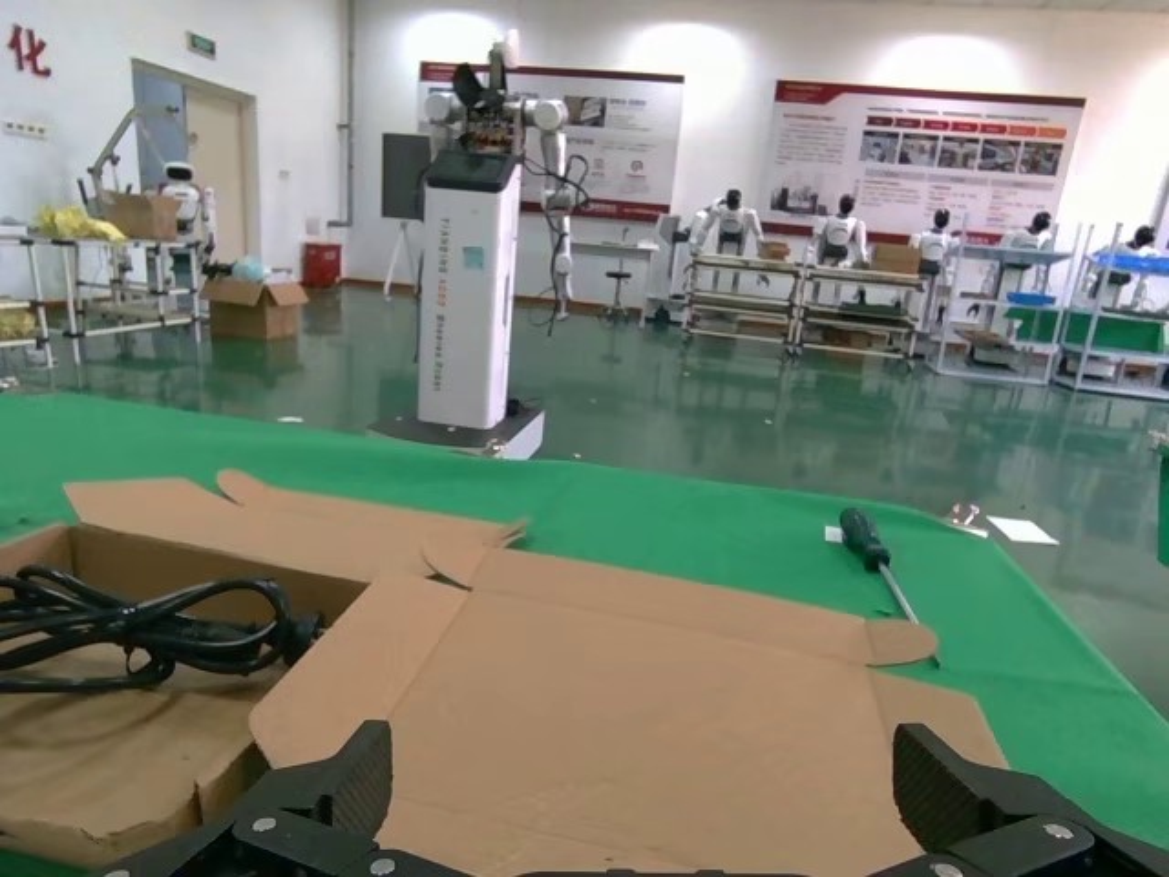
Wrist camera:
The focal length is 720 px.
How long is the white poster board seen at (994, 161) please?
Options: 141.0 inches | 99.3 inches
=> 99.3 inches
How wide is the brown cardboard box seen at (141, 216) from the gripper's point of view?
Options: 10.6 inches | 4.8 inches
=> 10.6 inches
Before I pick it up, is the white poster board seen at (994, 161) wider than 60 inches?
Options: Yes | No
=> No
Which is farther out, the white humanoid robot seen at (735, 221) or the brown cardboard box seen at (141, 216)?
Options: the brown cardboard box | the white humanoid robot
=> the white humanoid robot
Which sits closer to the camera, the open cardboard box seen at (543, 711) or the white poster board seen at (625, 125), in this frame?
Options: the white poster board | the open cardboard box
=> the open cardboard box
